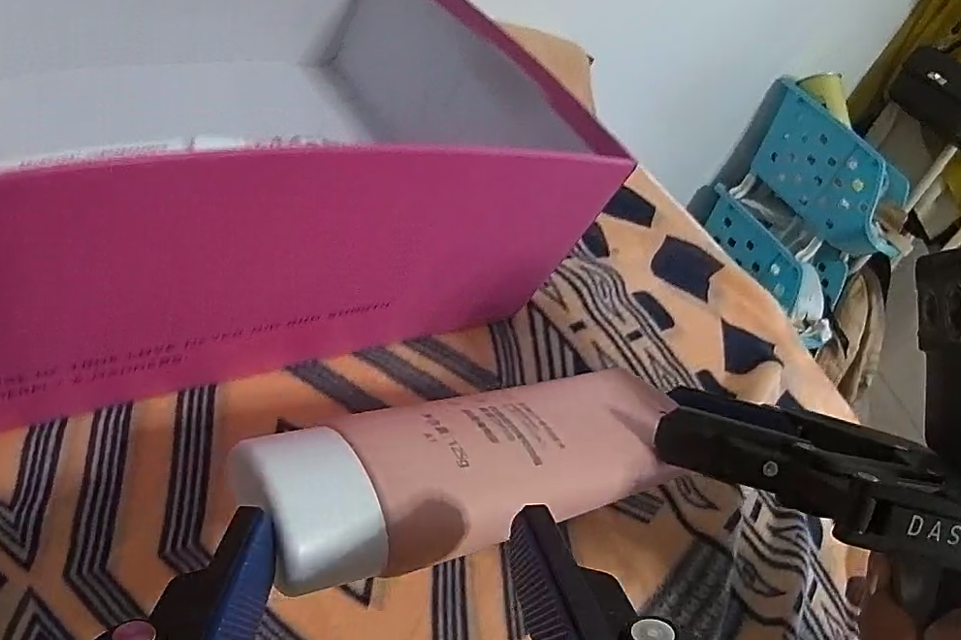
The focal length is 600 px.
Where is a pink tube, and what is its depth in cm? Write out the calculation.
Pixel: (491, 471)
Opposite edges: (445, 401), (477, 552)
Span in pixels = √((477 − 445)² + (552 − 401)²) = 154 px
True span ≈ 4.0 cm
Distance = focal length × true span / span in pixels = 600 × 4.0 / 154 = 15.6 cm
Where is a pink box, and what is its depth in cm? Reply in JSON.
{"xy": [161, 306], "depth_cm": 15.8}
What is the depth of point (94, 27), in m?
0.264
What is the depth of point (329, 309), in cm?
20.3
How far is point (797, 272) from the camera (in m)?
0.708
